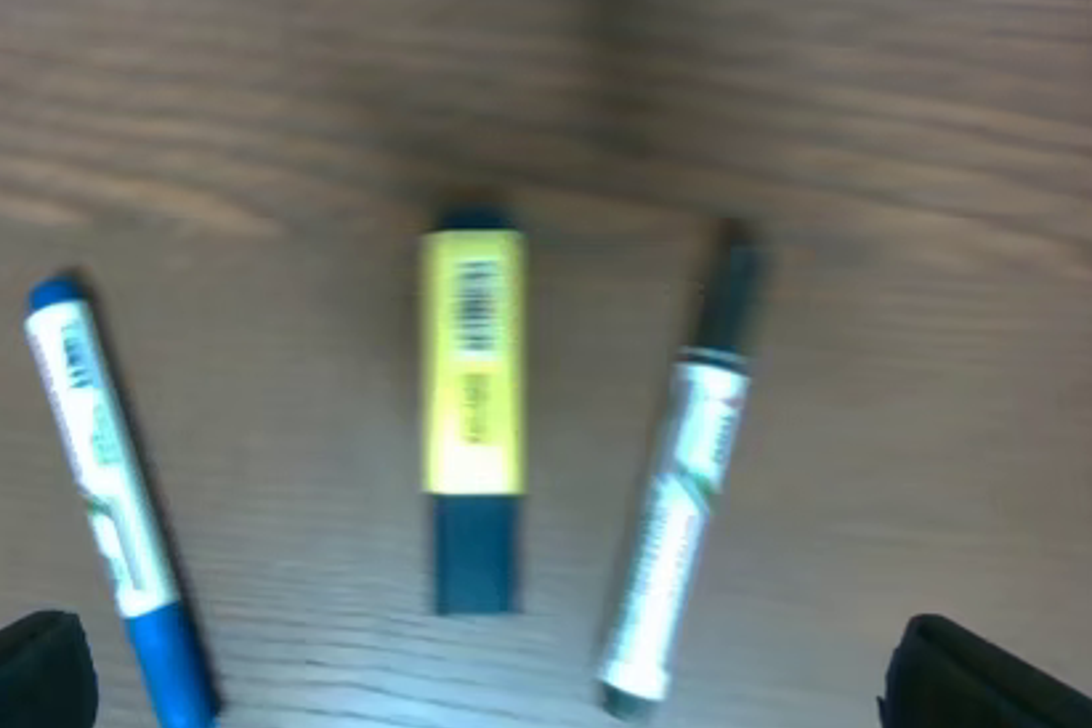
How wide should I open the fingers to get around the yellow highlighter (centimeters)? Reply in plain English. Just about 2.7cm.
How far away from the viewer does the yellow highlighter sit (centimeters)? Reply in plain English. The yellow highlighter sits about 24.8cm away.
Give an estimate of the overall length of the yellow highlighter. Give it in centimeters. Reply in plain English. My estimate is 11.8cm.
